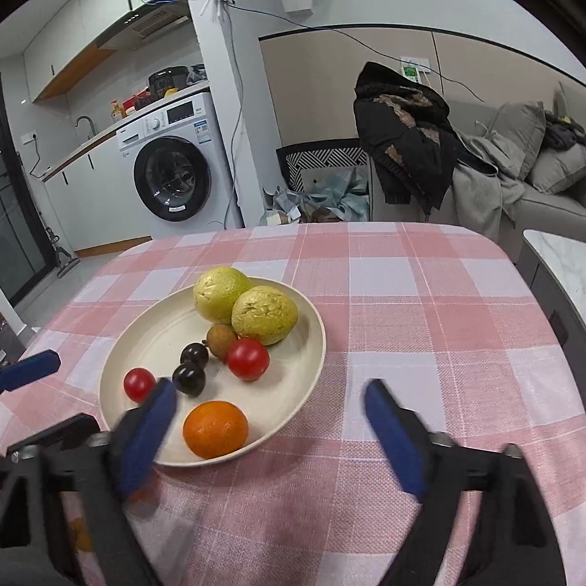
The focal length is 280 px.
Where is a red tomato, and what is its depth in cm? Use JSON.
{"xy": [249, 359], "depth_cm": 19.6}
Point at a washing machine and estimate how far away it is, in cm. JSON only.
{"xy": [179, 196], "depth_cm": 137.9}
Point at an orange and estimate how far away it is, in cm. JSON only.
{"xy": [216, 428], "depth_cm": 14.7}
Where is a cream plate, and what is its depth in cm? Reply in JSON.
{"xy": [153, 342], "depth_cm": 26.4}
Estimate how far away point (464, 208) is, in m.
0.777
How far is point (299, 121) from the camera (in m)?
1.444
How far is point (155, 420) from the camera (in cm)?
8.3
